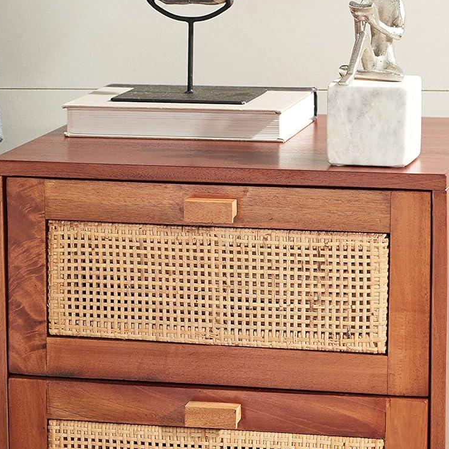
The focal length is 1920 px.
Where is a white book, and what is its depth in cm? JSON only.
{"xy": [191, 117], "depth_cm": 204.7}
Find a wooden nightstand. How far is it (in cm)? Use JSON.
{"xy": [243, 378], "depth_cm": 194.1}
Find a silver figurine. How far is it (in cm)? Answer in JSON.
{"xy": [381, 30], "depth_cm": 194.5}
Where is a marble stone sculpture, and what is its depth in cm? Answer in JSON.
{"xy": [376, 88], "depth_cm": 188.0}
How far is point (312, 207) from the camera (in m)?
1.889
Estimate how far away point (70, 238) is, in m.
1.949
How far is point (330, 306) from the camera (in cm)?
190.5
